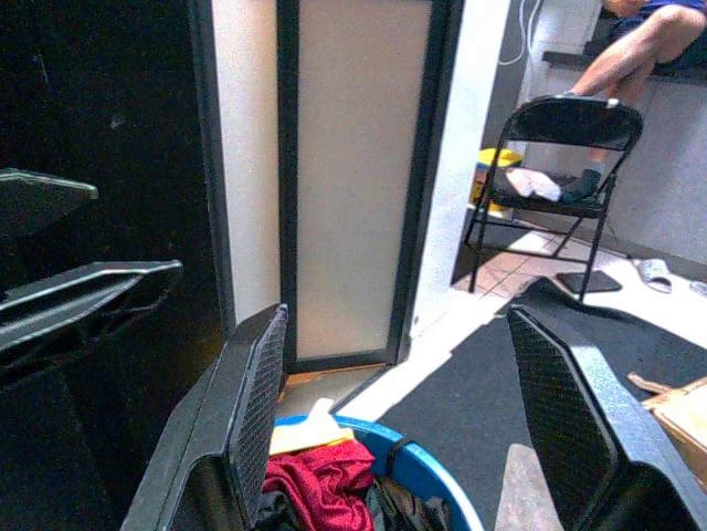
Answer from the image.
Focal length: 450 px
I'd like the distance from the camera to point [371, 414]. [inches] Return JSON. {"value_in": 45.4}
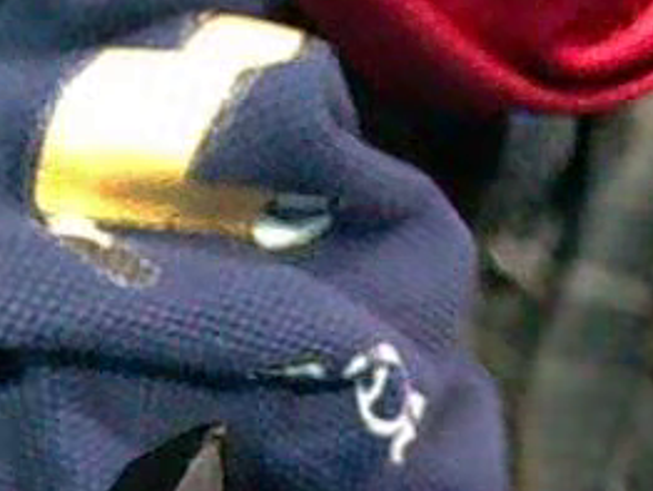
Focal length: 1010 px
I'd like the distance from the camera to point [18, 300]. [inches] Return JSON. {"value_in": 4.4}
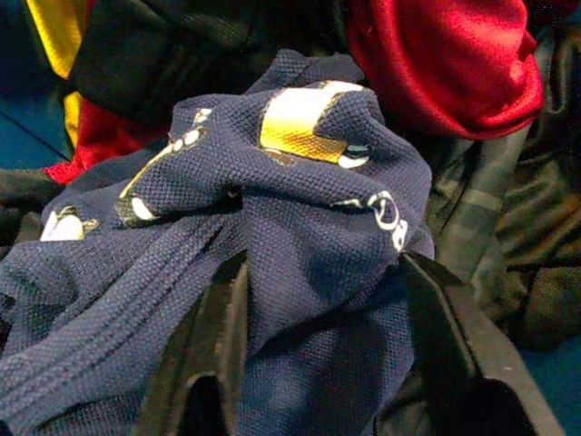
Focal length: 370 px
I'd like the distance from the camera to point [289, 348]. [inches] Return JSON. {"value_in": 4.7}
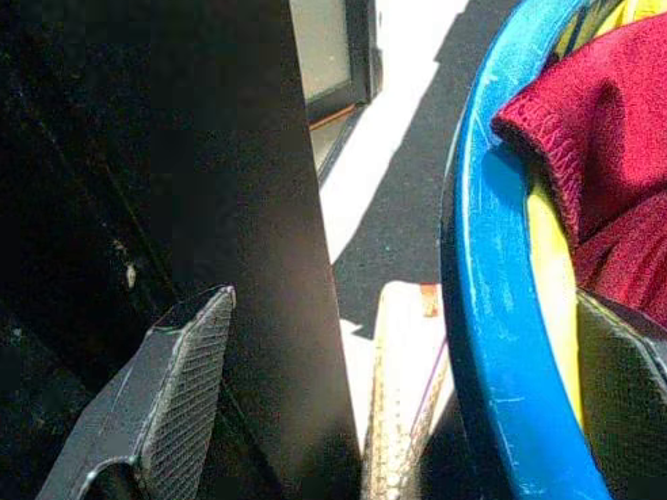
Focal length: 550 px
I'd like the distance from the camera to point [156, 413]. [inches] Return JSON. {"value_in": 2.9}
